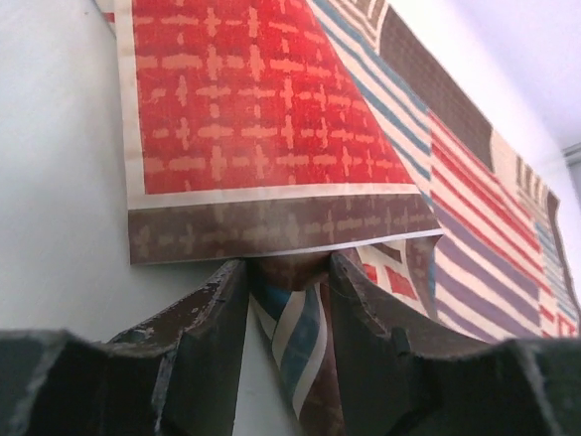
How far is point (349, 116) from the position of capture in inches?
5.90

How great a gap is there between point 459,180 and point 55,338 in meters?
0.341

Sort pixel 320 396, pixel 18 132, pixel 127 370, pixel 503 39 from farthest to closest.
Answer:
pixel 503 39
pixel 320 396
pixel 18 132
pixel 127 370

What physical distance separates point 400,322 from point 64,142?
4.57 inches

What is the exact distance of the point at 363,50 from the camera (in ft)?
0.967

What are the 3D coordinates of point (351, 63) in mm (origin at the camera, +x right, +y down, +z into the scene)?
(43, -110, 274)

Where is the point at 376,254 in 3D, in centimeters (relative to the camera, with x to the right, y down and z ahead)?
(4.1, 1.7, 18.2)

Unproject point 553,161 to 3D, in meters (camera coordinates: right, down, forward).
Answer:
(0.426, -0.092, 0.618)

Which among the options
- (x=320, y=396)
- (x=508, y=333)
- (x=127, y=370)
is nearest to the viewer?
(x=127, y=370)

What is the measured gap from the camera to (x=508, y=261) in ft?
1.093

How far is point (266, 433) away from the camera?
13.7cm

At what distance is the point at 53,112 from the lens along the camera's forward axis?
0.126 m

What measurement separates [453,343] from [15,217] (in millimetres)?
117

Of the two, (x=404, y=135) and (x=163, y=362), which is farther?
(x=404, y=135)

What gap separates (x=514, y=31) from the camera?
0.577m

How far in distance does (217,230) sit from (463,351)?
84 mm

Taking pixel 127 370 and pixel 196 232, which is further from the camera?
pixel 196 232

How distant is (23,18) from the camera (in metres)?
0.131

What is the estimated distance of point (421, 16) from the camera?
1.384ft

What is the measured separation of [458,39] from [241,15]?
453 millimetres

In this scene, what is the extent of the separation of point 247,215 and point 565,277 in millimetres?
450

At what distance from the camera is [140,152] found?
0.411 ft

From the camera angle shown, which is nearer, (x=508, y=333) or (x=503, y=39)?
(x=508, y=333)
